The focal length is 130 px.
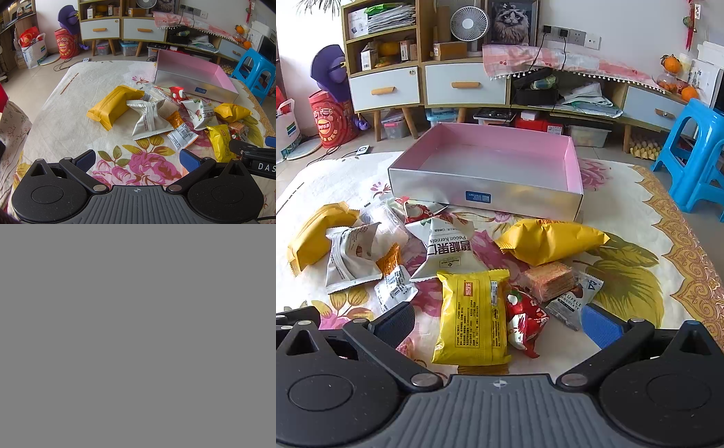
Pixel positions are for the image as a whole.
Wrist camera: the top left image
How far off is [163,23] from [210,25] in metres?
0.481

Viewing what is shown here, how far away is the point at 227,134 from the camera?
0.205 meters

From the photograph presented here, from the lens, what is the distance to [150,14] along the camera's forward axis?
33.37 inches

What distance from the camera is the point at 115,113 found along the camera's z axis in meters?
0.251

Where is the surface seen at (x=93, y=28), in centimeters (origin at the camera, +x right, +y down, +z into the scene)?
(-38.9, -79.8, 86.8)

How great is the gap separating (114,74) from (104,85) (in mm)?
61

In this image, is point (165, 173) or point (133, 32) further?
point (133, 32)

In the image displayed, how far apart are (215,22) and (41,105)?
71.52 inches

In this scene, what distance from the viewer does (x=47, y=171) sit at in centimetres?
6.5

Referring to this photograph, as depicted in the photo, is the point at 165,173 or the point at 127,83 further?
the point at 127,83

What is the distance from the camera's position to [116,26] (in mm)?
872

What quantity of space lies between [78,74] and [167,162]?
1.209 ft

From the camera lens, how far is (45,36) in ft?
3.394

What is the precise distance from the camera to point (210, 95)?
1.016 feet

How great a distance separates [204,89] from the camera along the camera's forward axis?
30.0cm

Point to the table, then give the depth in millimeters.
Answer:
[57, 124], 250 millimeters

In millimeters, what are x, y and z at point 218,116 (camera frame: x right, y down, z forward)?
(198, -8, 274)

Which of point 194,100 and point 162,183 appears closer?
point 162,183
